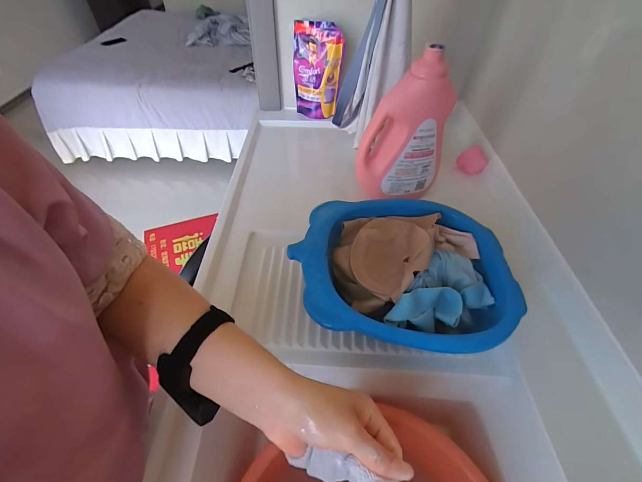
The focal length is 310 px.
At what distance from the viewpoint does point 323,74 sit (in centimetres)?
78.1

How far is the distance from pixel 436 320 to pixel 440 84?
376mm

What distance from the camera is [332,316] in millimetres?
390

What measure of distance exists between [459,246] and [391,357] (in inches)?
8.35

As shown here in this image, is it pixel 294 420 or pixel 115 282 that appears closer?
pixel 294 420

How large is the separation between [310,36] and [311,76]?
3.33 inches

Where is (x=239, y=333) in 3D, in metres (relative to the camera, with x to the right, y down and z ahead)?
(-0.079, 0.090, 0.302)

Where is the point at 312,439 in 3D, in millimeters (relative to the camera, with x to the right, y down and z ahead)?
(-7, 161, 252)

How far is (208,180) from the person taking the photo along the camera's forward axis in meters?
2.132

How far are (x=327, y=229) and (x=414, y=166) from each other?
24.4 cm

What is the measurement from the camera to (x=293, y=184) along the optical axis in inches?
37.41

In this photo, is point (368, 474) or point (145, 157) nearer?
point (368, 474)

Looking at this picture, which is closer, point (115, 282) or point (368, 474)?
point (368, 474)

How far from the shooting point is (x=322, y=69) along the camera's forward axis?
30.78 inches

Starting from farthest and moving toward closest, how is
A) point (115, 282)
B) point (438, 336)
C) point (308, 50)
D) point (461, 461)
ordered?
1. point (308, 50)
2. point (461, 461)
3. point (438, 336)
4. point (115, 282)

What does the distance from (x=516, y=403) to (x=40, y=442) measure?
1.784ft

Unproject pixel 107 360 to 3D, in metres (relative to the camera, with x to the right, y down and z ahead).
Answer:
(-0.172, 0.096, 0.250)

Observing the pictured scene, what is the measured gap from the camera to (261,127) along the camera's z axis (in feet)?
2.838

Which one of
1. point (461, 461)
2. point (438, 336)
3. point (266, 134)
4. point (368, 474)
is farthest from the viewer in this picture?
point (266, 134)

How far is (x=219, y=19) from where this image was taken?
2040 mm

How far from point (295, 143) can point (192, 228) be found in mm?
1090

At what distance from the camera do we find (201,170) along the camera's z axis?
6.872 feet

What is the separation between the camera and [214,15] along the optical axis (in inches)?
82.26
